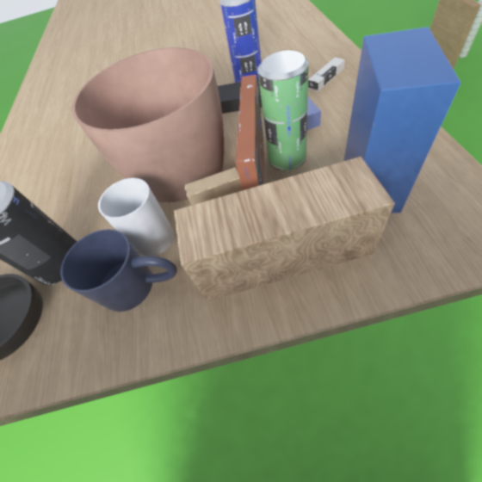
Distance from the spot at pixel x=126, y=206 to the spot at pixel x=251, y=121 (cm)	17.8
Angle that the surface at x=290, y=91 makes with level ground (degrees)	90
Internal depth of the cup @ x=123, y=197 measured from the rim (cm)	7.3
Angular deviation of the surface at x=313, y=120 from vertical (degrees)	0
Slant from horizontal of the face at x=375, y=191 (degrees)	0
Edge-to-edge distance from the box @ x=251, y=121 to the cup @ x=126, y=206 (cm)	9.7
